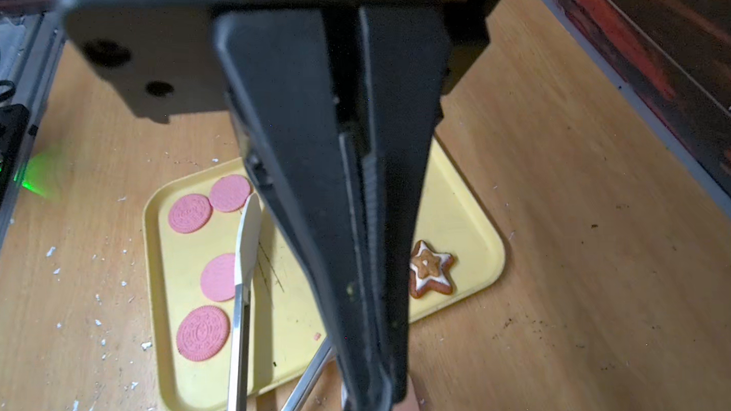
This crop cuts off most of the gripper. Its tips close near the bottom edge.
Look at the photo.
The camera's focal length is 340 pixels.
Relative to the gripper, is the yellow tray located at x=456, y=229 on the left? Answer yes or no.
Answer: No
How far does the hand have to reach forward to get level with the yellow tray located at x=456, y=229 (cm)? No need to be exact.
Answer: Roughly 23 centimetres
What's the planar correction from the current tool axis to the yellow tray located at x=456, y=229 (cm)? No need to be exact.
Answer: 9 centimetres right; 7 centimetres down
